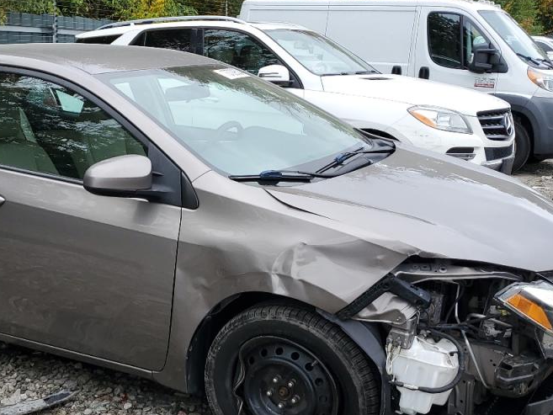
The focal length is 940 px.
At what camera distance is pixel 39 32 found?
14.9m

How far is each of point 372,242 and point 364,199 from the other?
37 centimetres

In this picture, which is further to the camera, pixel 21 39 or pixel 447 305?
pixel 21 39

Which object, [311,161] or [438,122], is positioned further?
[438,122]

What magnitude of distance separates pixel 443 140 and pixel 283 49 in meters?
1.91

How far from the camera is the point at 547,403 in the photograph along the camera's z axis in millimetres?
3662

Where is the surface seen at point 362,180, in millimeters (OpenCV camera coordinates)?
(381, -118, 4281)

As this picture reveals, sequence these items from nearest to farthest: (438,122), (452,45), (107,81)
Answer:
(107,81) → (438,122) → (452,45)

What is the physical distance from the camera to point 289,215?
12.5 feet

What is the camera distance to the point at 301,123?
16.2 feet

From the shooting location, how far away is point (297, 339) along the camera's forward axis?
3.70m

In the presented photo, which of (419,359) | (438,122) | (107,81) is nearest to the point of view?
(419,359)

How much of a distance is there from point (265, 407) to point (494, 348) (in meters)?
0.95

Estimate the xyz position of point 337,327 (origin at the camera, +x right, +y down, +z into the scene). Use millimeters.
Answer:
(235, 469, 3665)

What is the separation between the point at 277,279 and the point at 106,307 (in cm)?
86

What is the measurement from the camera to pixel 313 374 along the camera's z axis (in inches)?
146

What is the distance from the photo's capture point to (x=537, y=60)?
42.7 feet

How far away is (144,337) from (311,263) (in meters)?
0.87

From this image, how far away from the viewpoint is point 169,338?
399cm

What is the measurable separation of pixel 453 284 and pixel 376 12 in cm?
978

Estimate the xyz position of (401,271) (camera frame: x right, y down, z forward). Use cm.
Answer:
(48, 25, 364)

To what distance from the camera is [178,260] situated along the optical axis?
3.91 m

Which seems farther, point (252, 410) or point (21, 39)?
point (21, 39)
